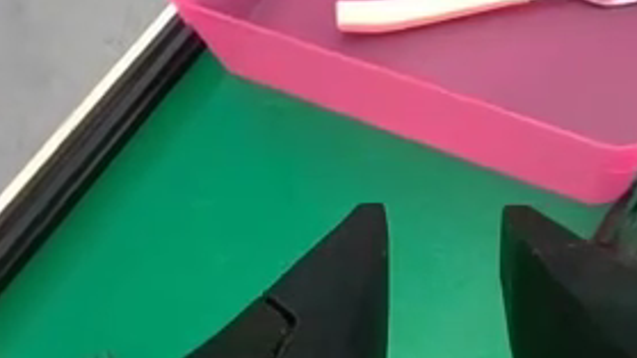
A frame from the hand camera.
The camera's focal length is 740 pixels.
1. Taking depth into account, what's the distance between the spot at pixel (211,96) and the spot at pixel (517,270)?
Straight line: 344 mm.
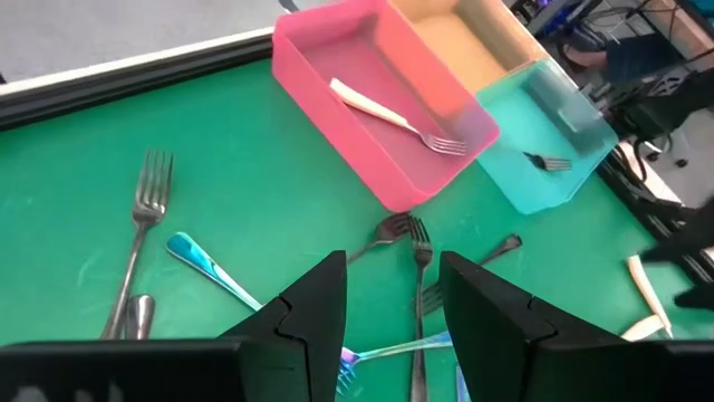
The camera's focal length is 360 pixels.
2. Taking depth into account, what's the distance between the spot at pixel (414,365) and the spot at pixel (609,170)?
Straight line: 531 mm.
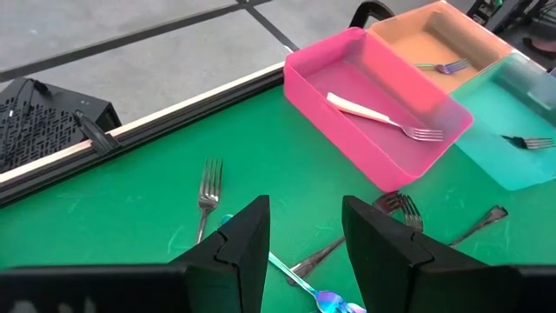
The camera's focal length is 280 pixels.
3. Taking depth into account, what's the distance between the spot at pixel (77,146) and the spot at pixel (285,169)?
Straight line: 270 mm.
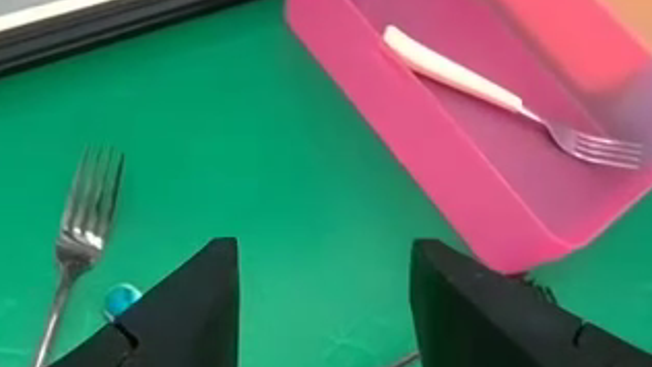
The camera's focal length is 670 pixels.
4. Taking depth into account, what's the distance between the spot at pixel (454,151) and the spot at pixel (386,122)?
Straight line: 57 mm.
